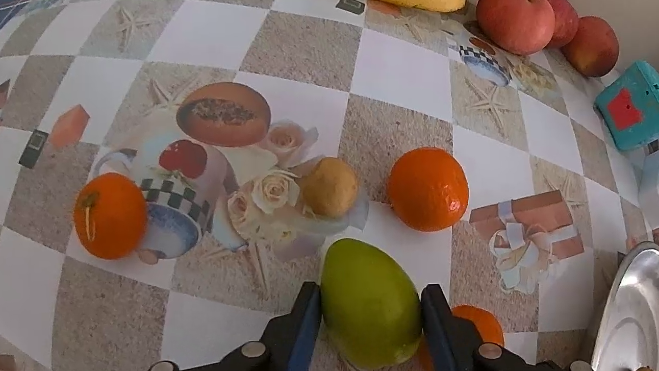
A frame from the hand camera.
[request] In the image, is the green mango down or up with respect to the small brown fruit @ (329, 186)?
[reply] down
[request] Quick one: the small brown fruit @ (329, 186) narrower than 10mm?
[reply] no
